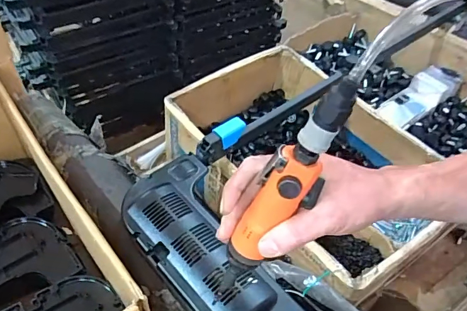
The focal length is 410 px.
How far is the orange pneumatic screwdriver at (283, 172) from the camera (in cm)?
36.6
